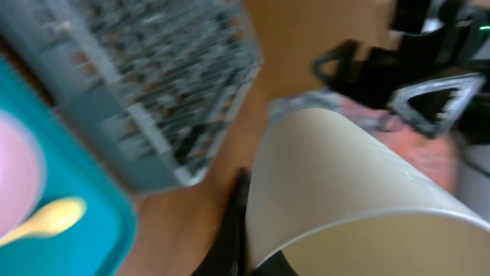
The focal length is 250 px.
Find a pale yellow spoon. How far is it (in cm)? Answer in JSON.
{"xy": [60, 214], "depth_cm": 26.4}
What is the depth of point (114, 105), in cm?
26.7
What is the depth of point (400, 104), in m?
0.205
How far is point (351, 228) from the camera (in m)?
0.114
